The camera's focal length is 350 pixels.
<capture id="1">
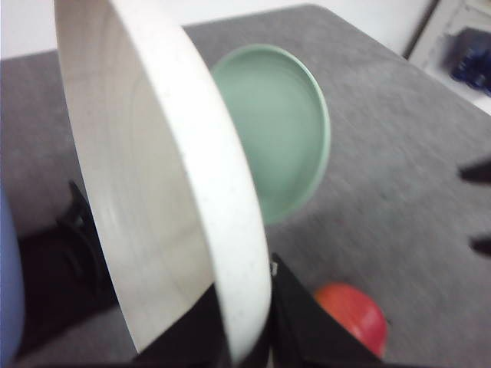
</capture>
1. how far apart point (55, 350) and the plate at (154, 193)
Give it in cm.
approx 23.1 cm
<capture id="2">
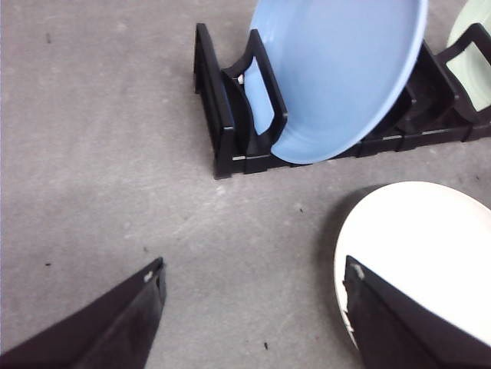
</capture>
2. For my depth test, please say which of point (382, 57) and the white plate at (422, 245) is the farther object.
The white plate at (422, 245) is more distant.
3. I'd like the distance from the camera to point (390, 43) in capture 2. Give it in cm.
24.3 cm or so.
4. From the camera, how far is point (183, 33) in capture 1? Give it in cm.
8.4 cm or so.
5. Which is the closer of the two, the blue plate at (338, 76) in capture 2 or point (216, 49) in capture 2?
The blue plate at (338, 76) in capture 2 sits closer.
